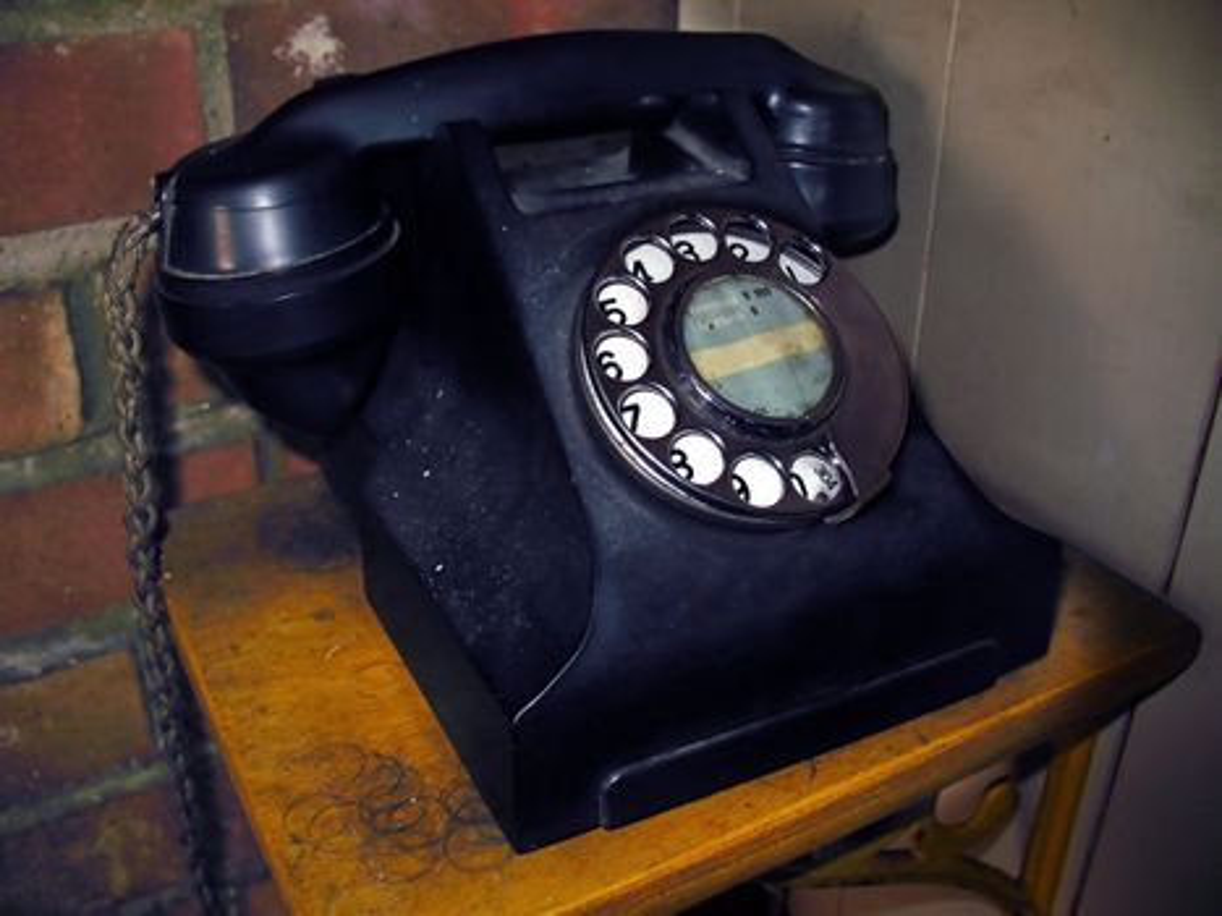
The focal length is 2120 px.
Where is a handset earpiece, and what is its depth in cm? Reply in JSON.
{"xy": [281, 273], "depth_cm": 51.7}
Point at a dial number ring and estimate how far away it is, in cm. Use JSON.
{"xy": [697, 414], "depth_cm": 51.9}
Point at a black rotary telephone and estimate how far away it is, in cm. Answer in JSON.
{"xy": [611, 409], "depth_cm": 51.4}
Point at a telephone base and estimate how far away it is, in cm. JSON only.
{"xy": [731, 697], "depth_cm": 50.7}
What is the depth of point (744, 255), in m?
0.548
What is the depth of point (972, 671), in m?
0.541
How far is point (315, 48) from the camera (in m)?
0.652
